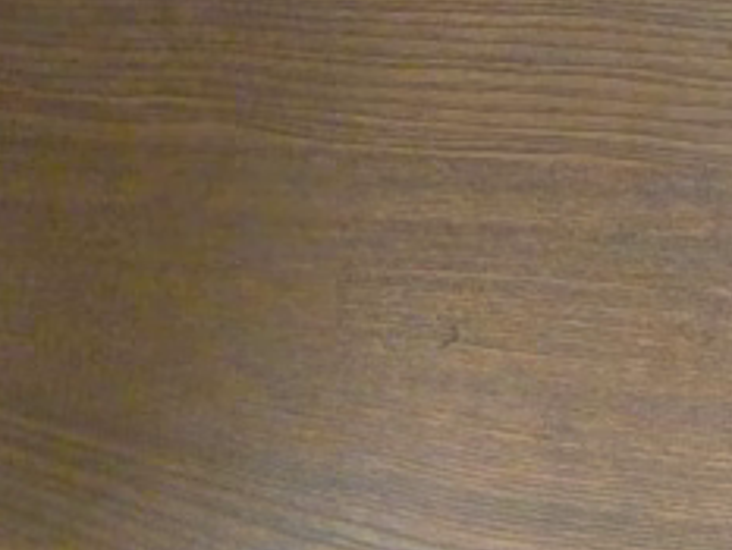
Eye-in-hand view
Input: Need depth of the point at column 152, row 331 from the camera.
Output: 428 mm
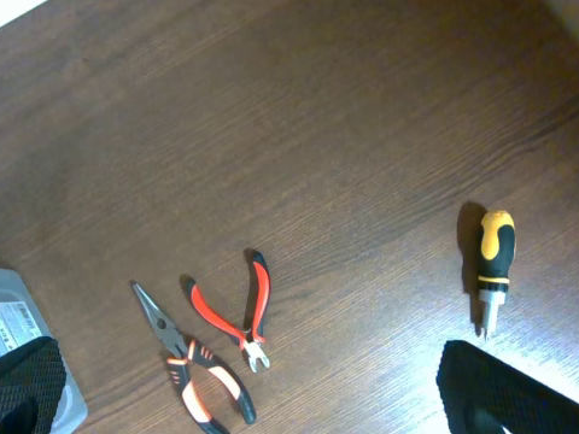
Input: Need depth of the point at column 124, row 256 from the camera.
Output: 374 mm
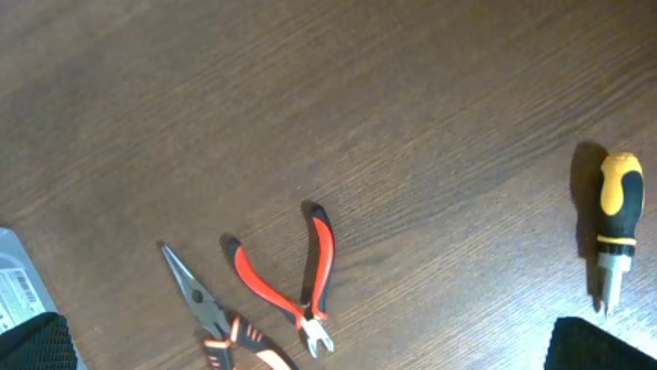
Input: Need depth of the point at column 355, row 136 from the camera.
Output: 391 mm
